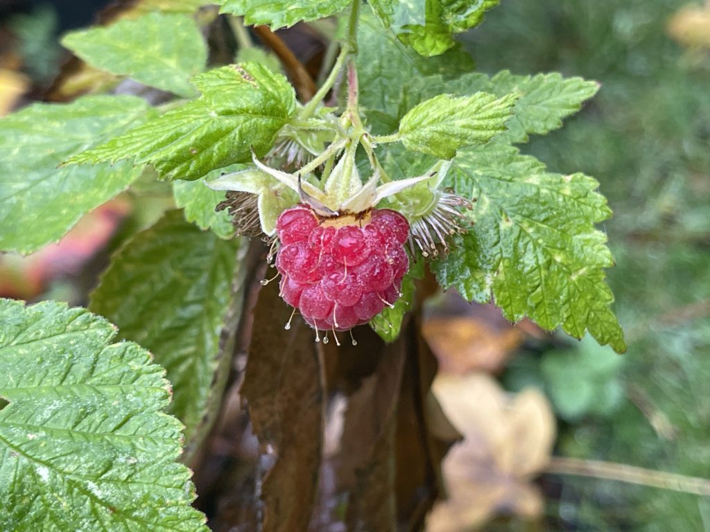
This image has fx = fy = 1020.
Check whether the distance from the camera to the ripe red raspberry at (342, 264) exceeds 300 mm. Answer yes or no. No.
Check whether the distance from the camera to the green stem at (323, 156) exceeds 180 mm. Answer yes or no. No.
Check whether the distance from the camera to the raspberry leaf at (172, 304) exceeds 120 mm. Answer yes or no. Yes.
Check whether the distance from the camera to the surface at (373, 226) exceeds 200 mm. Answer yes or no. No.
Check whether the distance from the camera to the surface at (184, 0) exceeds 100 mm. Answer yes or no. Yes.
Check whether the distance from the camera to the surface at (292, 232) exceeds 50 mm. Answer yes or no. Yes.
